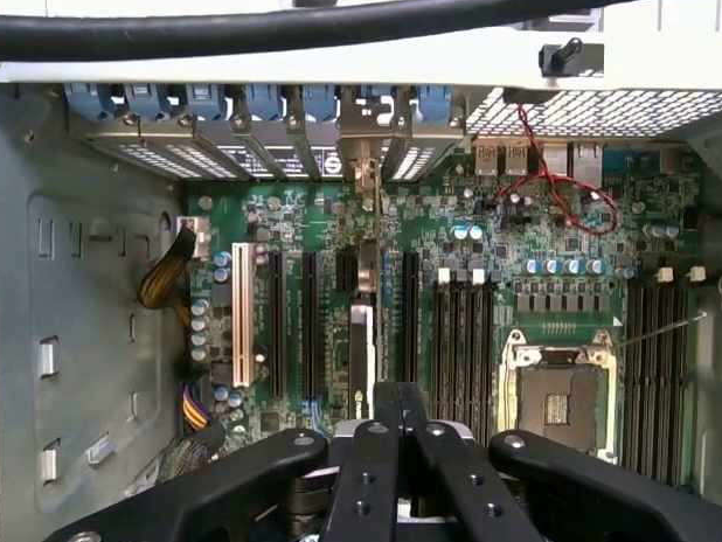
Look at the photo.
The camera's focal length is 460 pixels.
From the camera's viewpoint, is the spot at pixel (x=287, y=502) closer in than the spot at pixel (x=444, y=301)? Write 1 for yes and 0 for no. 1
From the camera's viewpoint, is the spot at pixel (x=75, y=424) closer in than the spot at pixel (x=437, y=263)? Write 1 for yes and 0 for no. 1
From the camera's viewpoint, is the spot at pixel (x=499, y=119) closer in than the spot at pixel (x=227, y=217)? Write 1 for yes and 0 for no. 1
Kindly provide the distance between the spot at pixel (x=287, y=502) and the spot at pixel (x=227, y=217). 213 millimetres
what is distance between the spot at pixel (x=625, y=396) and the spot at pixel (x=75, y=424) 306 millimetres
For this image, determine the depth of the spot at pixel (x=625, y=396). 293 millimetres
